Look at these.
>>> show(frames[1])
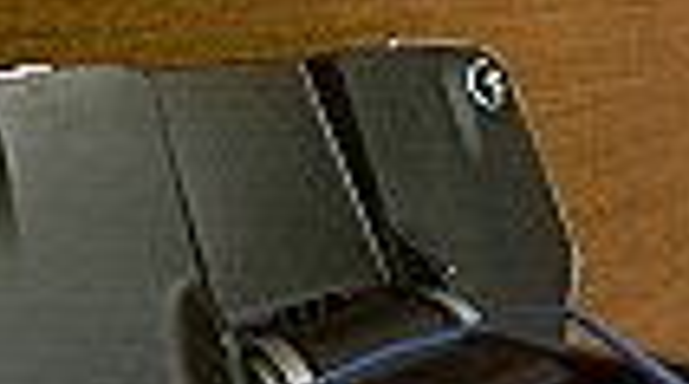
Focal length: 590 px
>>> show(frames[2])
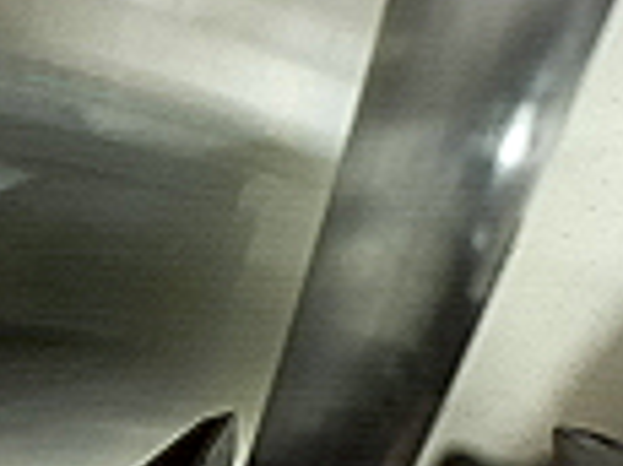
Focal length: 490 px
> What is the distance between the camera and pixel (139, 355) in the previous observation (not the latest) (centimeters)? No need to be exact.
42 cm
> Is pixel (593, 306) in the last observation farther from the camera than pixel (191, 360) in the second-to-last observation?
yes
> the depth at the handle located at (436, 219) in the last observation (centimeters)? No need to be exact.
9 cm
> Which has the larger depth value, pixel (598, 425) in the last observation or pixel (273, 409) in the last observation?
pixel (598, 425) in the last observation
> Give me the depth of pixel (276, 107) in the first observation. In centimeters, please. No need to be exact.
58 cm
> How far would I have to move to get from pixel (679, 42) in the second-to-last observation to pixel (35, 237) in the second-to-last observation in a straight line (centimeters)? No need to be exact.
130 cm
